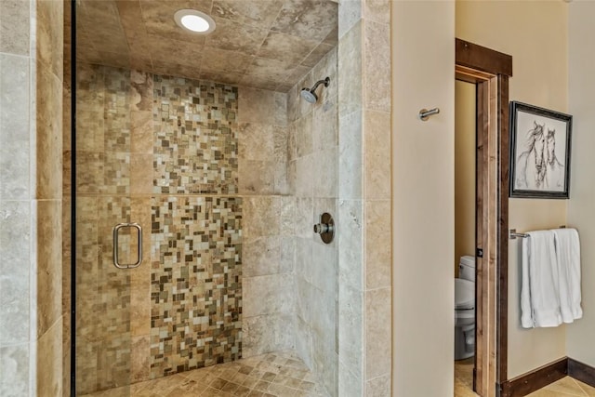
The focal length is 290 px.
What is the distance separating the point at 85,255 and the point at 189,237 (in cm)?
117

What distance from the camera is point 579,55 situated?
218cm

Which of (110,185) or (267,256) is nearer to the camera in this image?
(110,185)

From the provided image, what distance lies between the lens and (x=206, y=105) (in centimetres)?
242

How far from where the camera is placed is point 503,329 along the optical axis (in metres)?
1.89

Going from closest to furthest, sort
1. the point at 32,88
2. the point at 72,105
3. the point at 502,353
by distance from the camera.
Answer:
the point at 32,88
the point at 72,105
the point at 502,353

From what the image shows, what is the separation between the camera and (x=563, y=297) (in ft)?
6.64

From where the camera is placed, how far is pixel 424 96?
1.32m

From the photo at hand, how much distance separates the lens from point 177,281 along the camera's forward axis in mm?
2281

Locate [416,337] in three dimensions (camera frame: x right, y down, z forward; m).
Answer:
(0.52, 0.61, 1.29)

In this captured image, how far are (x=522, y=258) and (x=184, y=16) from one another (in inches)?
100

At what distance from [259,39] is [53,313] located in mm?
1696

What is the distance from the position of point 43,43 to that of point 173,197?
1.56 meters

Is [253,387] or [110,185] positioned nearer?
[110,185]

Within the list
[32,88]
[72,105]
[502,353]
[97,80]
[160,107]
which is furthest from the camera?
[160,107]

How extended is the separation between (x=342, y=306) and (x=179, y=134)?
182 cm

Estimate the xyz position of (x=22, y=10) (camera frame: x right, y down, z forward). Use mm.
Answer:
(-707, -484, 757)

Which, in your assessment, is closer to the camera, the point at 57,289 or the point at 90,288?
the point at 57,289

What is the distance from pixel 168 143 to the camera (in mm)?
2299

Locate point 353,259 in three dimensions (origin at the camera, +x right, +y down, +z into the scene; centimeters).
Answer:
(23, 25, 122)

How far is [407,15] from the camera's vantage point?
127 centimetres

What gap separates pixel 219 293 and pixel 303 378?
2.99 ft

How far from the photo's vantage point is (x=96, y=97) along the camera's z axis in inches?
50.8
